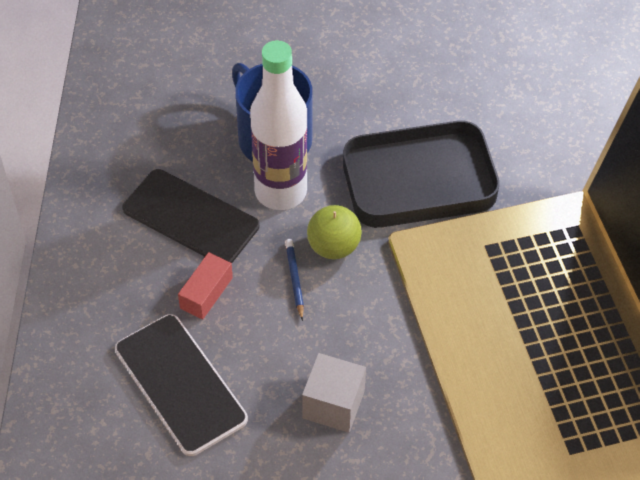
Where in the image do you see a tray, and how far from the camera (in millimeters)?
(420, 174), 1574 millimeters

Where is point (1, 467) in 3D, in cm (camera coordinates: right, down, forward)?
(-31.9, 22.8, 136.3)

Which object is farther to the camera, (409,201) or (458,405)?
(409,201)

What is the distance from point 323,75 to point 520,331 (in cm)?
42.6

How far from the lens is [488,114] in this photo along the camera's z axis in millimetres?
1630

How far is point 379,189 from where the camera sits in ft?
5.121

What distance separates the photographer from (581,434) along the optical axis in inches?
54.13

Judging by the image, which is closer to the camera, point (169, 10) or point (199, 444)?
point (199, 444)

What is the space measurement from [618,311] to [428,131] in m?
0.312

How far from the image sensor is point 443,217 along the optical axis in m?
1.542

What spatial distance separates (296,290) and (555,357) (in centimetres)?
28.5

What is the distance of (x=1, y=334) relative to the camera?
83.56 inches

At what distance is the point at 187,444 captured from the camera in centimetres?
137.0

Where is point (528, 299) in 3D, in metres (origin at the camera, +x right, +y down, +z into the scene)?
(0.225, 0.064, 1.465)

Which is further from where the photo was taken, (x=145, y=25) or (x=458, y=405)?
(x=145, y=25)

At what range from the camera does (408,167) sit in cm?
157.9

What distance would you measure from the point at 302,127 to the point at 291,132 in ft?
0.055

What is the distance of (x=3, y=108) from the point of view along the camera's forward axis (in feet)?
7.987

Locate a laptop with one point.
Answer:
(539, 323)
